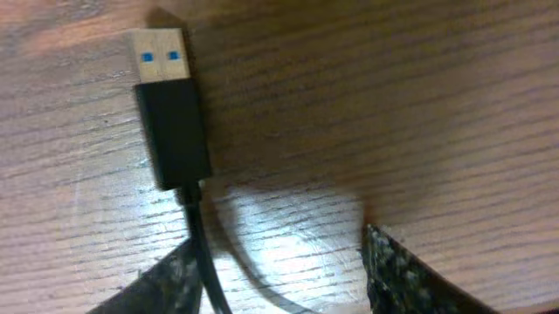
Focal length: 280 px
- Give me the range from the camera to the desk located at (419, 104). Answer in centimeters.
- 8.2cm from the camera.
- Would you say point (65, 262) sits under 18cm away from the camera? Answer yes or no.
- yes
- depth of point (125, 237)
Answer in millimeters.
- I'd say 97mm.
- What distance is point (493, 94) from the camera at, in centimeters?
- Depth: 8.1cm.
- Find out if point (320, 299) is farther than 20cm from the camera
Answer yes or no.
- no
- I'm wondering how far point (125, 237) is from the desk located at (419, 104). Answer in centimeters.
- Estimated: 10.4cm.
